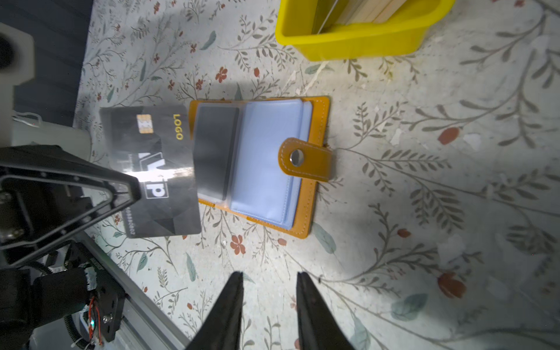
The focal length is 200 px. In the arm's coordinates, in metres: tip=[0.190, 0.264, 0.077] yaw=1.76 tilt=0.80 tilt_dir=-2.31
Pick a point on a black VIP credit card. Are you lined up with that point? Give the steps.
Black VIP credit card: pixel (148, 142)
Spot straight below the gripper: (313, 252)
Offset right in the picture ≈ -0.080 m
Offset up in the picture ≈ 0.072 m
Picture right, in the arm's axes = (cos(yaw), sin(yaw)) = (cos(1.76), sin(1.76)) = (-0.188, 0.982)
Picture up, in the arm's axes = (-sin(yaw), cos(yaw)) = (-0.982, -0.188)
Move = offset right * picture right + offset up * picture up = -0.080 * (-0.188, 0.982) + 0.072 * (-0.982, -0.188) = (-0.056, -0.092) m
Goal = tip + move = (0.190, 0.264) + (-0.056, -0.092) = (0.134, 0.172) m
Length of the move = sqrt((-0.056)^2 + (-0.092)^2) = 0.108 m
Lined up (within 0.02 m)? 0.108 >= 0.02, so no
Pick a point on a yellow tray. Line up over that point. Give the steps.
Yellow tray: pixel (348, 38)
Spot straight below the gripper: (313, 252)
Offset right in the picture ≈ 0.040 m
Offset up in the picture ≈ 0.121 m
Picture right, in the arm's axes = (cos(yaw), sin(yaw)) = (cos(1.76), sin(1.76)) = (-0.188, 0.982)
Picture up, in the arm's axes = (-sin(yaw), cos(yaw)) = (-0.982, -0.188)
Move = offset right * picture right + offset up * picture up = 0.040 * (-0.188, 0.982) + 0.121 * (-0.982, -0.188) = (-0.126, 0.017) m
Goal = tip + move = (0.190, 0.264) + (-0.126, 0.017) = (0.064, 0.281) m
Length of the move = sqrt((-0.126)^2 + 0.017^2) = 0.127 m
Lined up before moving (within 0.02 m)? 0.127 >= 0.02, so no
